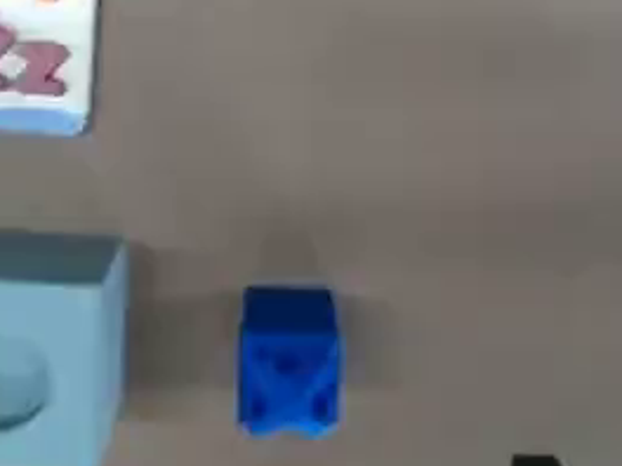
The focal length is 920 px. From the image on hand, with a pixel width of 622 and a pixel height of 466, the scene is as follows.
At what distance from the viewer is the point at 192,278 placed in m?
0.47

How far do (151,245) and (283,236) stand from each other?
67 millimetres

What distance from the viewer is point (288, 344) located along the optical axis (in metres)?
0.41

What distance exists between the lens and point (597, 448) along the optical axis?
0.51 metres

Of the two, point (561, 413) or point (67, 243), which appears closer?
point (67, 243)

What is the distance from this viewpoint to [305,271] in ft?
1.55

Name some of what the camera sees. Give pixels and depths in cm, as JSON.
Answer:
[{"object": "blue toy", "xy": [290, 358], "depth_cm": 40.8}, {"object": "grey block", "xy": [5, 354], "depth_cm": 40.2}]

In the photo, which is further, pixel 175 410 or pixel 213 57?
pixel 175 410

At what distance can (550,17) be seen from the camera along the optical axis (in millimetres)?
446

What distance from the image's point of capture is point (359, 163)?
0.46 m

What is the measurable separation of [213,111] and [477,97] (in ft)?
0.43

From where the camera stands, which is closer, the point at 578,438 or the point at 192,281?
the point at 192,281

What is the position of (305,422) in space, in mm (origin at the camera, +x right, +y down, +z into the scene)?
(-3, 82, 404)

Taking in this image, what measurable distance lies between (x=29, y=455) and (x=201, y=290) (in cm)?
11.7

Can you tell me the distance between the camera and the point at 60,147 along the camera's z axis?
1.470ft

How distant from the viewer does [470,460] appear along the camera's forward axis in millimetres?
507

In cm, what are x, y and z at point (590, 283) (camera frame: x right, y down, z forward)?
(14.6, 2.6, 48.4)

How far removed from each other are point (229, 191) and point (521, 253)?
0.15 m
